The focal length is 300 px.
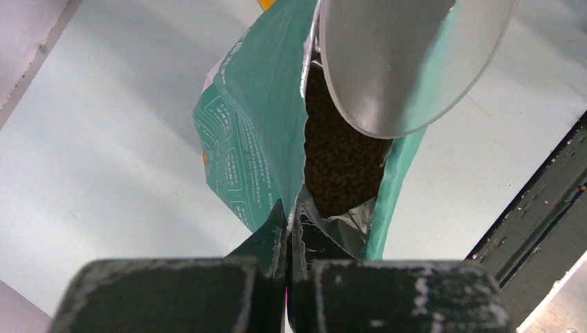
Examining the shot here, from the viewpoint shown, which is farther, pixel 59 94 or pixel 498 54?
pixel 59 94

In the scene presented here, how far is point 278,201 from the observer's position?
13.3 centimetres

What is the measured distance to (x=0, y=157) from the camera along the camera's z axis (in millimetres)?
477

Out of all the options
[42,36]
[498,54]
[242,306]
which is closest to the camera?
[242,306]

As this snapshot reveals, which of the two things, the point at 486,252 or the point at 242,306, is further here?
the point at 486,252

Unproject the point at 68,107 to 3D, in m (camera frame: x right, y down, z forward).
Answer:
(-0.360, -0.095, 0.466)

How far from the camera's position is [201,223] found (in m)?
0.47

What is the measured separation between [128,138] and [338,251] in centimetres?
47.4

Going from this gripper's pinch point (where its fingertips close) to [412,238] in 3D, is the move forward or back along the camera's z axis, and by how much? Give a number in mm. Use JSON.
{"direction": "forward", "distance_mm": 300}

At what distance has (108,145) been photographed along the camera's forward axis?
46.6 centimetres

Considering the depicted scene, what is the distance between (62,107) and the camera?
46.7 centimetres

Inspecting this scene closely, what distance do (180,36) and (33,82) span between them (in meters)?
0.25

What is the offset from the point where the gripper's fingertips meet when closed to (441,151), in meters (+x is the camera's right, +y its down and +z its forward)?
(0.218, -0.041, 0.290)

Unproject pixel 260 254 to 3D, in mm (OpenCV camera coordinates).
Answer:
(-9, 23, 80)

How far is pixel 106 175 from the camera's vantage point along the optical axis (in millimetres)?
469

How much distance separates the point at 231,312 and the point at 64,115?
22.61 inches

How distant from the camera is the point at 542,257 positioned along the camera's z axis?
0.44 meters

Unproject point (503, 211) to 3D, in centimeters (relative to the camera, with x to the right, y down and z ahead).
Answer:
(31.0, 6.5, 43.9)

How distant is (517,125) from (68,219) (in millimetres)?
709

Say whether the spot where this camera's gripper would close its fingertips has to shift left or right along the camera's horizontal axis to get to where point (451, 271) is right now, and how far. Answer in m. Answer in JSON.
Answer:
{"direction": "right", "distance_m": 0.020}

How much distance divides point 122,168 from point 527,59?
63.0 cm

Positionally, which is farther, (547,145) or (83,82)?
(83,82)

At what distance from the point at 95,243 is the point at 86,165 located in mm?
126

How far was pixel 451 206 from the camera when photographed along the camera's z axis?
0.44 meters

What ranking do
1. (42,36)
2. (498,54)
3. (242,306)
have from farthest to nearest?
(42,36) > (498,54) > (242,306)

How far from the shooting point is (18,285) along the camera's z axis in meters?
0.49

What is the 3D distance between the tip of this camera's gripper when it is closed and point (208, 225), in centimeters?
35.1
